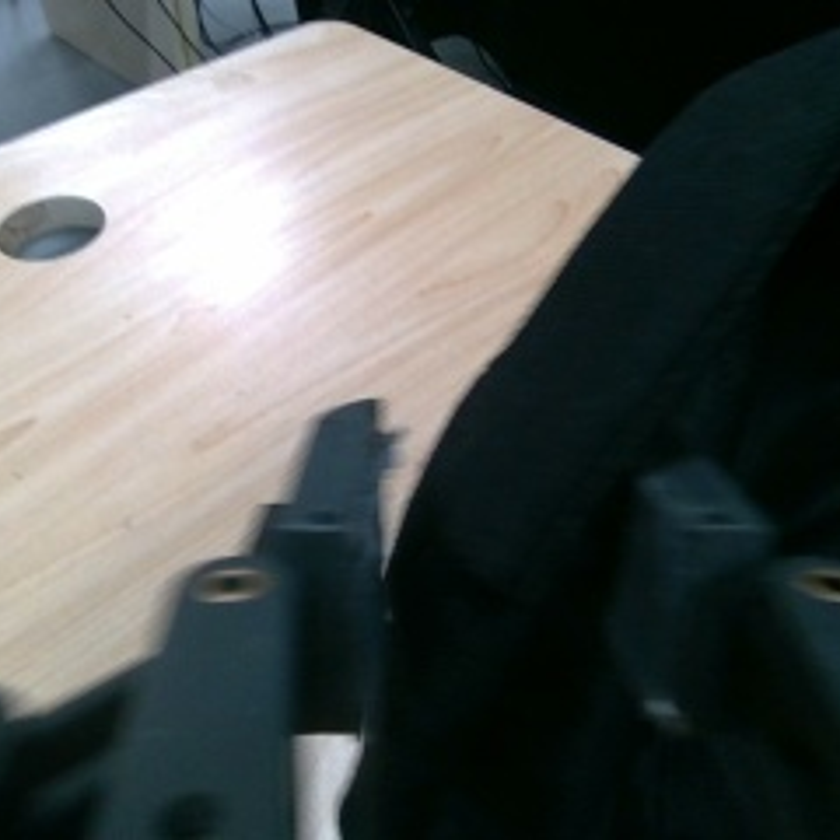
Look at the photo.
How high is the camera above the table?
The camera is at 8.5 inches.
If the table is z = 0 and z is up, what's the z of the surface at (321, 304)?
Its height is 0.0 inches.
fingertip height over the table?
The tips are 4.9 inches up.
